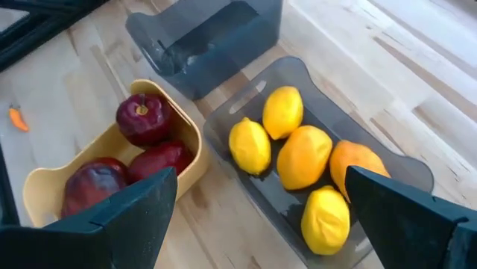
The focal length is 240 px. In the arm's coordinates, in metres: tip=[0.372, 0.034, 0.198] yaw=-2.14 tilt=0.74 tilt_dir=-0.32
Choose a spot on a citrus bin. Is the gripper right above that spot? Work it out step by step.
Citrus bin: pixel (406, 175)
Spot straight below the gripper: (289, 207)
Error right in the image: about 0.114 m
Error up in the image: about 0.023 m
Image right, in the arm's axes = (cos(yaw), sin(yaw)) = (cos(-2.14), sin(-2.14)) = (-0.539, -0.842)
Image up, in the arm's axes = (-sin(yaw), cos(yaw)) = (0.842, -0.539)
Move = error right * image right + error up * image up = 0.114 * (-0.539, -0.842) + 0.023 * (0.842, -0.539) = (-0.042, -0.108) m
New position = tip + move = (0.372, 0.034) + (-0.042, -0.108) = (0.330, -0.074) m
Length of the move = sqrt((-0.042)^2 + (-0.108)^2) = 0.116 m
Lined up (within 0.02 m)? 0.116 >= 0.02, so no
